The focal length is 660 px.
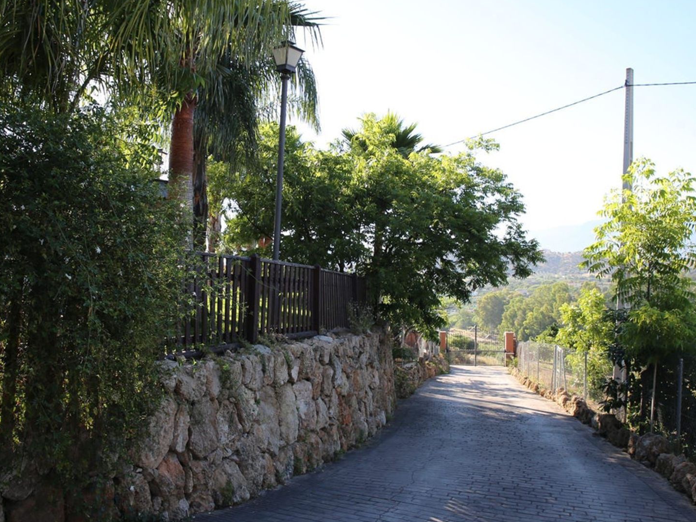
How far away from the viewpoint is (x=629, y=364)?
12.1 meters

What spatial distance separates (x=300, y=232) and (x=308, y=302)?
523 cm

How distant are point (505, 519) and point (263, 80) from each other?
8976 millimetres

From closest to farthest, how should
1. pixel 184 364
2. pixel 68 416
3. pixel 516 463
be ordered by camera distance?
pixel 68 416
pixel 184 364
pixel 516 463

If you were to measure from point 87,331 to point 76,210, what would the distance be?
33.8 inches

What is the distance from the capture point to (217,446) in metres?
6.71

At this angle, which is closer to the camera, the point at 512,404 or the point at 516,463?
the point at 516,463

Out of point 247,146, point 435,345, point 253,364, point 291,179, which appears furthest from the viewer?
point 435,345

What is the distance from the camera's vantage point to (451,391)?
2202 centimetres

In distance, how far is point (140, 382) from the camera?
5132 millimetres

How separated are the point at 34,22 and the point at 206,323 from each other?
3.40 meters

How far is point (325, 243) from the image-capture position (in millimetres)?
15324

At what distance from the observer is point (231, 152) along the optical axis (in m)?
12.8

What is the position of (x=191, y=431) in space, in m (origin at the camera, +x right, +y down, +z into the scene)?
(-1.52, 1.65, 6.33)

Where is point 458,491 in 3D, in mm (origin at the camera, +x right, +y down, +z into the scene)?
(1289, 2706, 7787)

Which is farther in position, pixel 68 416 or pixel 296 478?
pixel 296 478

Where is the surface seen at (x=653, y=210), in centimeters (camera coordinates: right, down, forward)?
(518, -86, 1146)

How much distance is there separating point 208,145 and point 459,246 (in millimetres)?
6446

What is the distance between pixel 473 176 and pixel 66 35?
40.7 feet

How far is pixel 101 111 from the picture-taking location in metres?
5.71

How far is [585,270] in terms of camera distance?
530 inches

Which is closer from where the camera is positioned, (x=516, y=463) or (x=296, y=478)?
(x=296, y=478)

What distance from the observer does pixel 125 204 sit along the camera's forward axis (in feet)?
16.0
